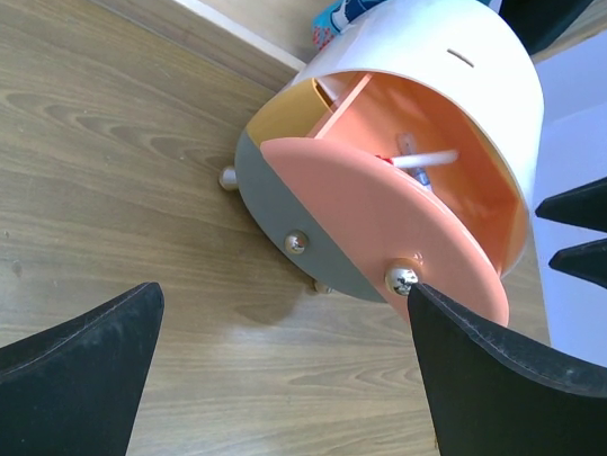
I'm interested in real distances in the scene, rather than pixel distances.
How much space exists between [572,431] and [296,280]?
42.4 centimetres

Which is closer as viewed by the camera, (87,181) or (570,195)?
(570,195)

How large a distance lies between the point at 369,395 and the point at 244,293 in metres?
0.205

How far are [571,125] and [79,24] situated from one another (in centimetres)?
99.9

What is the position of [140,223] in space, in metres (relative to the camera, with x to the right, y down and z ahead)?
(-0.141, -0.004, 0.379)

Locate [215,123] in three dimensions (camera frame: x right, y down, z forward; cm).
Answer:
(-9.1, -10.8, 45.7)

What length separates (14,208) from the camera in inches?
12.53

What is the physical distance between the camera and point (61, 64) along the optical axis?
1.203 ft

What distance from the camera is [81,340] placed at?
0.314 feet

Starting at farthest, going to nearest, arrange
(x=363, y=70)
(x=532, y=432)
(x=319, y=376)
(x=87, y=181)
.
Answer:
(x=319, y=376) → (x=87, y=181) → (x=363, y=70) → (x=532, y=432)

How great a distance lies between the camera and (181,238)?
1.317ft

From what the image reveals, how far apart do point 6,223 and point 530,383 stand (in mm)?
349

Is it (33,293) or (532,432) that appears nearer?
(532,432)

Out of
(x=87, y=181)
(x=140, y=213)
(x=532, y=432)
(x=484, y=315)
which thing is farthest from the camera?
(x=140, y=213)

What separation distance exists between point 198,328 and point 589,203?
31.6 cm

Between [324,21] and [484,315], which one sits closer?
[484,315]

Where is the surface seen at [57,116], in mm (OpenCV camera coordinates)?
(-198, -90, 354)

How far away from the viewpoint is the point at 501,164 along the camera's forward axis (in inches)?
11.47

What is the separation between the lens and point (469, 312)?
0.370 feet

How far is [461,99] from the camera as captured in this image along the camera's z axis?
27.8cm

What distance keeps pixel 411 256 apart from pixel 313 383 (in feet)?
0.847

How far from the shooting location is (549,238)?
37.73 inches

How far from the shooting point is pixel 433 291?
0.440 ft
